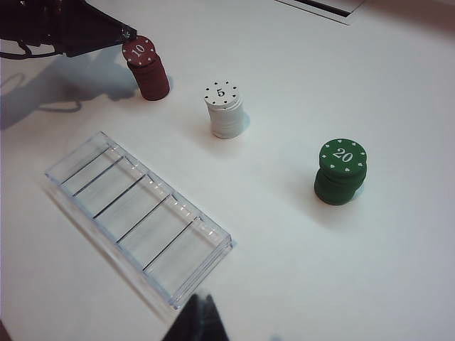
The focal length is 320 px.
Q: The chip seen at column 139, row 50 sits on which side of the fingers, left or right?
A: left
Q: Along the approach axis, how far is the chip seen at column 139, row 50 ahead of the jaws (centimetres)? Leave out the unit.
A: 34.4
